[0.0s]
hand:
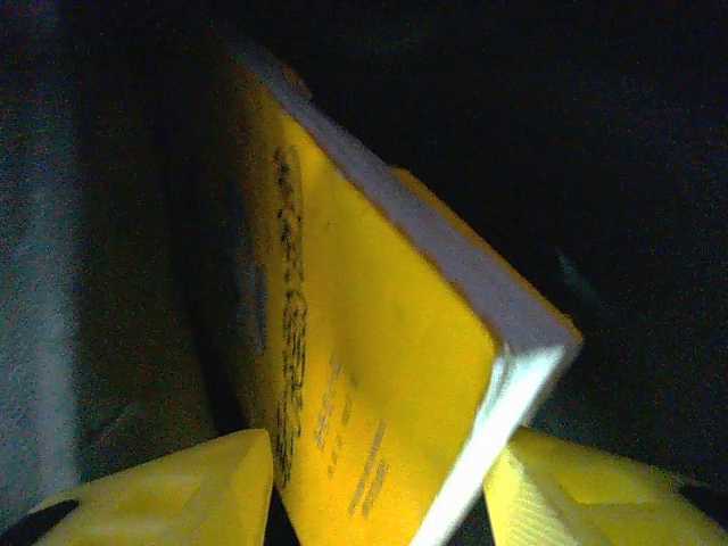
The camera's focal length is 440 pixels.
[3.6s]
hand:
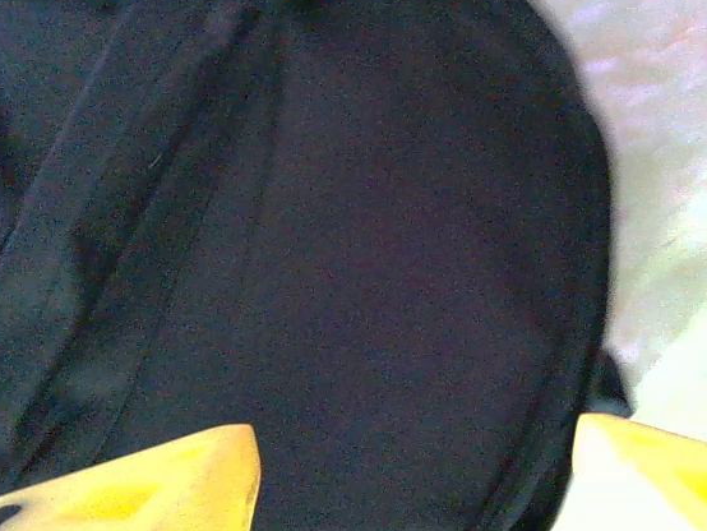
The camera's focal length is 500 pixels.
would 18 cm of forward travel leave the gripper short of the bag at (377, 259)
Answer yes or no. No
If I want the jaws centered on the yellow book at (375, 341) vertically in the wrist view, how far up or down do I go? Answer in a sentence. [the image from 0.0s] It's 2.6 cm up.
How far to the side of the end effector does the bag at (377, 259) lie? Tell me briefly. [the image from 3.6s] Estimate: 1.4 cm left.
